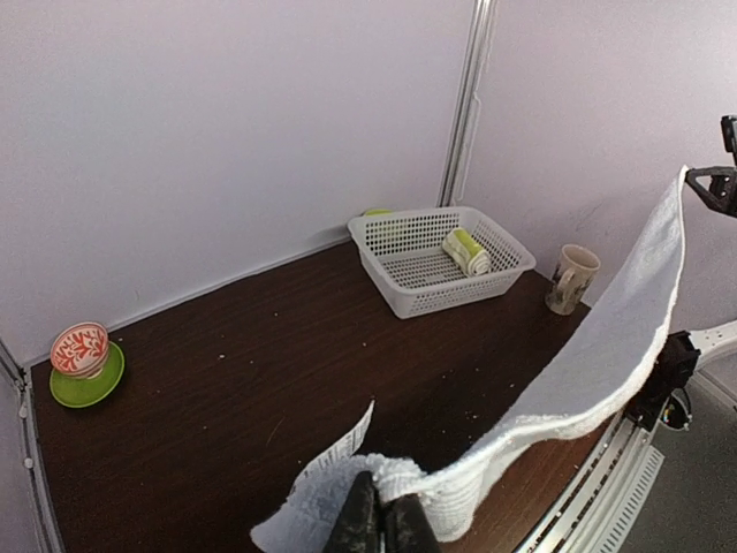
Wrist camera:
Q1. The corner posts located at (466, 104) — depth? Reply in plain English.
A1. Relative to the camera, the corner posts located at (466, 104) sits at a depth of 97.1 cm.

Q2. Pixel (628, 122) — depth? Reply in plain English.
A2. Relative to the camera, pixel (628, 122) sits at a depth of 67.7 cm.

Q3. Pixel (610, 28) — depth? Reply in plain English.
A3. Relative to the camera, pixel (610, 28) sits at a depth of 60.9 cm.

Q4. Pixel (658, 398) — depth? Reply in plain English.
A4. Relative to the camera, pixel (658, 398) sits at a depth of 59.2 cm.

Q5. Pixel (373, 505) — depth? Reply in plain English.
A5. Relative to the camera, pixel (373, 505) sits at a depth of 7.9 cm.

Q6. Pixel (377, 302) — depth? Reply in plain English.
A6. Relative to the camera, pixel (377, 302) sits at a depth of 78.1 cm.

